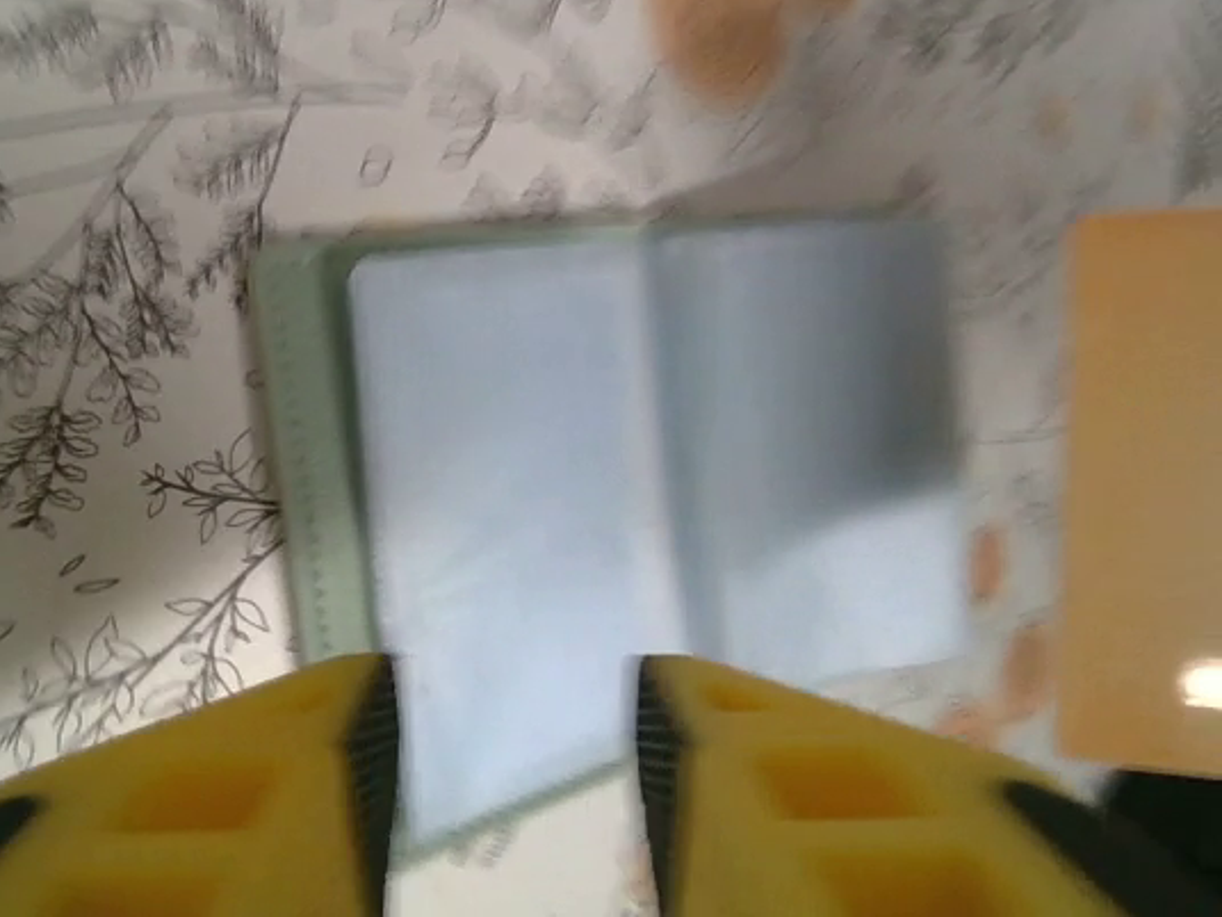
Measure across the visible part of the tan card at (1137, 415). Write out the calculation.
True span ~ 8.4 cm
Opposite edges: (1137, 213), (1137, 769)
Span in the image = 769 - 213 = 556 px
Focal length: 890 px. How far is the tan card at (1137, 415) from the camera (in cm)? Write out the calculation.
Distance = focal length * true span / span in the image = 890 * 8.4 / 556 = 13.4 cm
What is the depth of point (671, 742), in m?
0.076
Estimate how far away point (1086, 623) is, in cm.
13.5
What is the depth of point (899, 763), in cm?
6.7
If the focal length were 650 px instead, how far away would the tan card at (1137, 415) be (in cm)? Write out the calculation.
Distance = focal length * true span / span in the image = 650 * 8.4 / 556 = 9.8 cm
